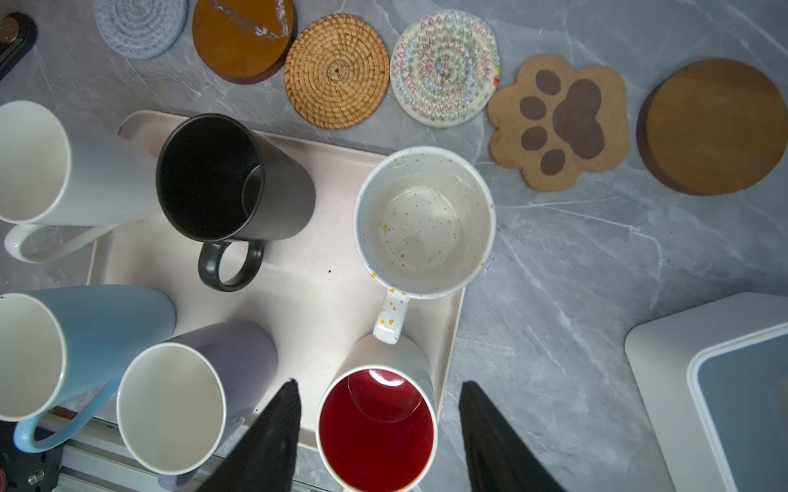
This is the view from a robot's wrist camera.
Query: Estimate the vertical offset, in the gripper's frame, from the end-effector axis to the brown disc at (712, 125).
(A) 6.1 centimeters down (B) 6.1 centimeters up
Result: B
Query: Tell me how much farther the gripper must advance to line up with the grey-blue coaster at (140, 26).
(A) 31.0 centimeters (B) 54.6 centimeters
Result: A
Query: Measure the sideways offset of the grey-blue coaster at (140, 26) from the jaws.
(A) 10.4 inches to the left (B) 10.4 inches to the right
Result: A
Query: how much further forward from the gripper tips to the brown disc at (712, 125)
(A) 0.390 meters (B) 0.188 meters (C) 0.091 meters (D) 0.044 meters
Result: B
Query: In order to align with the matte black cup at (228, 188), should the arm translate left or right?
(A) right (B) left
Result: B
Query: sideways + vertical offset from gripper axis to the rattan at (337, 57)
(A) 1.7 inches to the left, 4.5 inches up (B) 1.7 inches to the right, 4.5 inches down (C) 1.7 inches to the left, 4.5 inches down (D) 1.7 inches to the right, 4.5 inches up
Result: A
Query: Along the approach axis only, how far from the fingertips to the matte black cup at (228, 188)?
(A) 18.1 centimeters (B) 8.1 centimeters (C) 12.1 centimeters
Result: A
